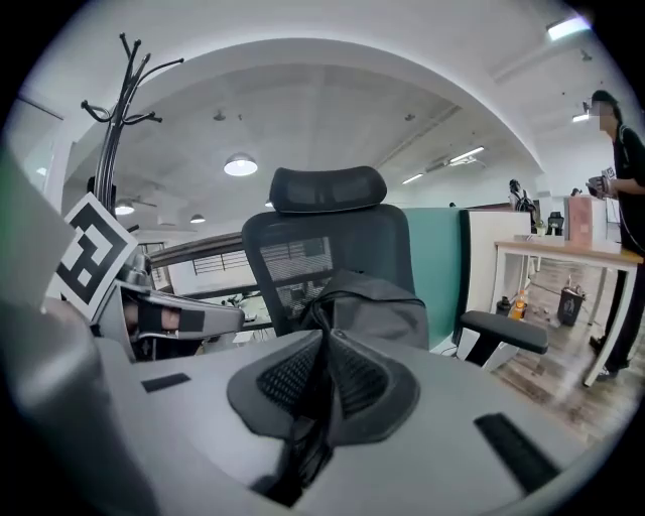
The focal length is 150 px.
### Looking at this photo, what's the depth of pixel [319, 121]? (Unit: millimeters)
Roughly 2641 millimeters from the viewpoint.

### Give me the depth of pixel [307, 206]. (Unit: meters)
0.420 meters, roughly.

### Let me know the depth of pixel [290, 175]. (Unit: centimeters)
39.6 centimeters, roughly.

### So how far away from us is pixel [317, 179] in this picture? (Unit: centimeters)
Looks like 44.1 centimeters.

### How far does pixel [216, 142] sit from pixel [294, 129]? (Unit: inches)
Estimated: 68.1 inches.

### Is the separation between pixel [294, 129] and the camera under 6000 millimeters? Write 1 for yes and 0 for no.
1

